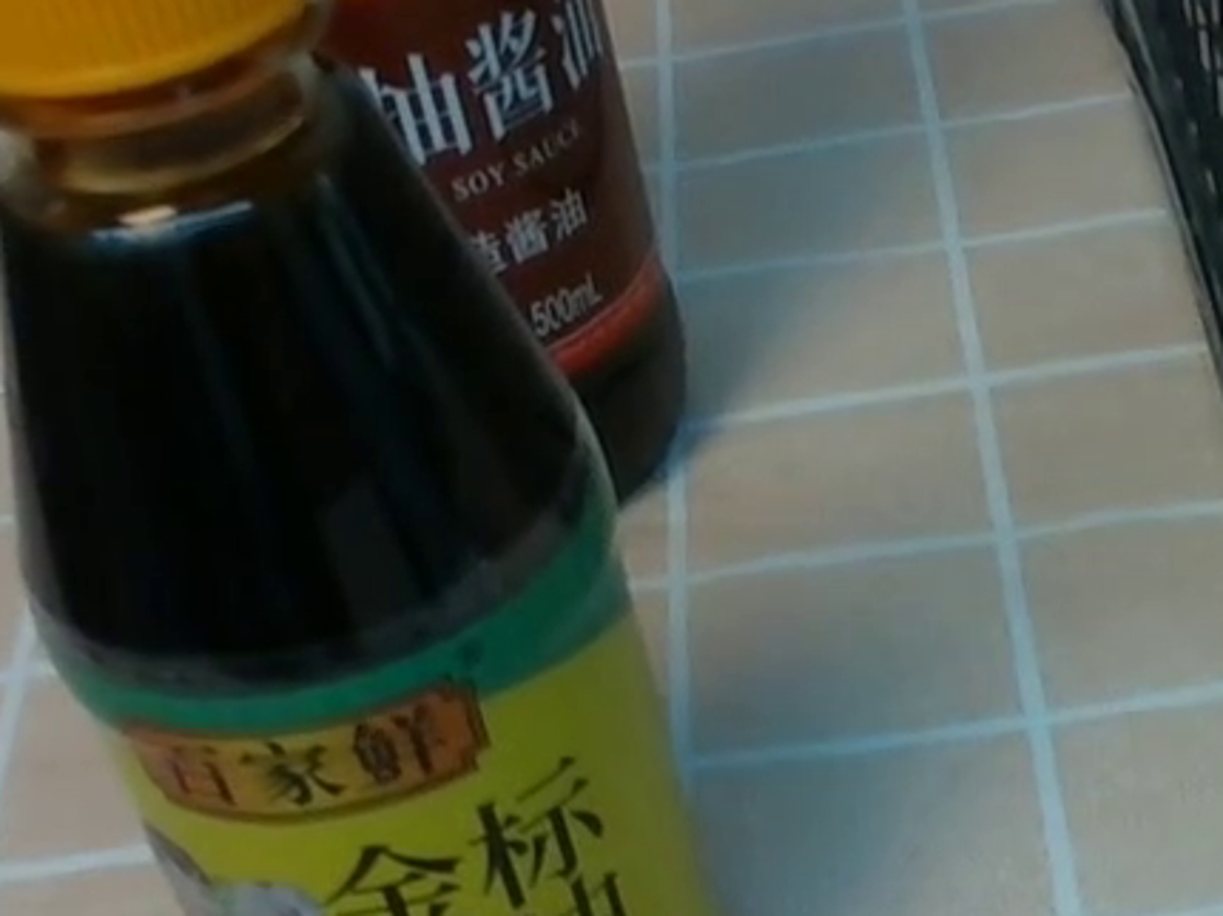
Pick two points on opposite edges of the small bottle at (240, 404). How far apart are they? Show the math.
Real size ≈ 4.6 cm
Endpoints: (12, 461), (531, 334)
Size in the image = √((531 − 12)² + (461 − 334)²) = 534 px
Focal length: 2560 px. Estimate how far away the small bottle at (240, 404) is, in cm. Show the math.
Depth = focal length × real size / size in the image = 2560 × 4.6 / 534 = 22.1 cm
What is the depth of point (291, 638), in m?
0.223
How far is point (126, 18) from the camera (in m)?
0.194
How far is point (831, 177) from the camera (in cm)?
43.7
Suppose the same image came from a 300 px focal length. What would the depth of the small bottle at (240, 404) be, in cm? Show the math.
Depth = focal length × real size / size in the image = 300 × 4.6 / 534 = 2.6 cm
